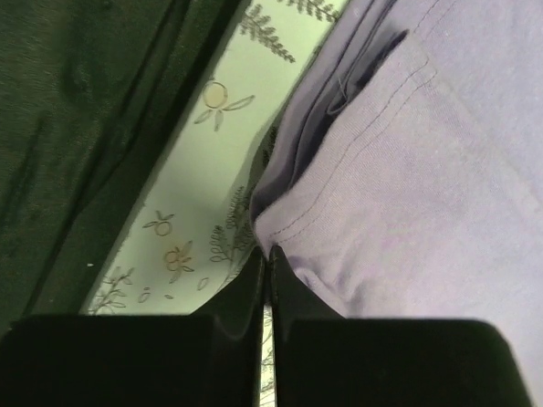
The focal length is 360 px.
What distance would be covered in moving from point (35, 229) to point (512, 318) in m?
0.287

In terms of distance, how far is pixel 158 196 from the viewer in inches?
5.08

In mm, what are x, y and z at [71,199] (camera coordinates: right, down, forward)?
(-67, -1, 119)

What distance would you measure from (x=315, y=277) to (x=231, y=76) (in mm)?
94

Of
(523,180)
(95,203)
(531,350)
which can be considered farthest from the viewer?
(531,350)

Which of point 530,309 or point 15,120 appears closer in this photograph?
point 15,120

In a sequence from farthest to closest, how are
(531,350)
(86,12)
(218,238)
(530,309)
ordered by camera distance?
(531,350)
(530,309)
(218,238)
(86,12)

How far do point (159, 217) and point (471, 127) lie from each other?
0.475 ft

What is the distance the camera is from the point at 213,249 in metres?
0.145

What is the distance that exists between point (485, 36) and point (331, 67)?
0.244 ft

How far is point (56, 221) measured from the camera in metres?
0.120

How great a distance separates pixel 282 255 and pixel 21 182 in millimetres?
89

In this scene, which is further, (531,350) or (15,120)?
(531,350)

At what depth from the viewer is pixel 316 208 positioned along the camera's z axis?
15.0cm

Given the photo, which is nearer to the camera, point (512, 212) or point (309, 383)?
point (309, 383)

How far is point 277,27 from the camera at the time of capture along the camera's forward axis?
0.402 feet

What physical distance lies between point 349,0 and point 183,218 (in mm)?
99

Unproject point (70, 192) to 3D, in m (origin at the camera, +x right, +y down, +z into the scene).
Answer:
(-0.067, -0.004, 0.118)

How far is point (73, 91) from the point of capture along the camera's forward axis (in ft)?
0.355

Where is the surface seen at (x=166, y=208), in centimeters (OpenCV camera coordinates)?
(-3.9, 0.2, 13.2)

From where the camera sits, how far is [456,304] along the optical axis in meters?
0.216

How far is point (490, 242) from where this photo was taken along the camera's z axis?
0.664ft

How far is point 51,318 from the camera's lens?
3.4 centimetres
